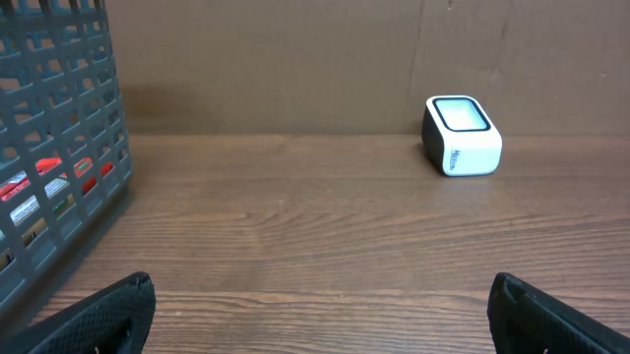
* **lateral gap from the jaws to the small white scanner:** Right by 0.211 meters
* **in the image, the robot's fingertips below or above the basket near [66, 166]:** Below
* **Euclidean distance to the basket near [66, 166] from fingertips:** 0.311 meters
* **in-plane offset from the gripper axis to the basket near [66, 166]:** Left by 0.234 meters; down by 0.049 meters
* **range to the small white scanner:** 0.458 meters
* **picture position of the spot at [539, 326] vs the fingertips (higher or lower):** Lower
